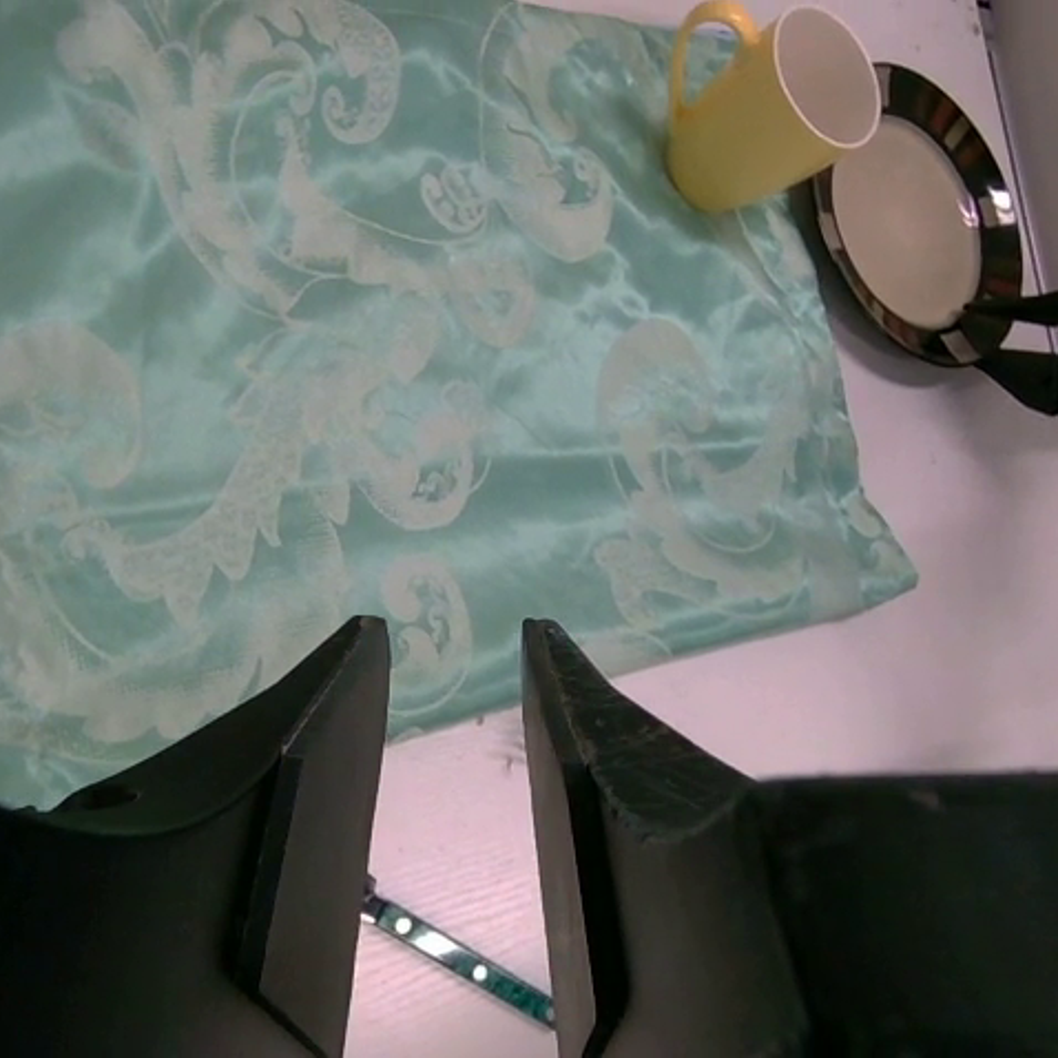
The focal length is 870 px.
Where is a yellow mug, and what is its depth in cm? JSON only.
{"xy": [778, 109], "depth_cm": 44.9}
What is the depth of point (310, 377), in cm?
40.7
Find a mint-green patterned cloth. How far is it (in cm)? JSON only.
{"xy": [326, 372], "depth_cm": 41.1}
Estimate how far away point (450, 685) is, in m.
0.420
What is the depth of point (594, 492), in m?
0.473
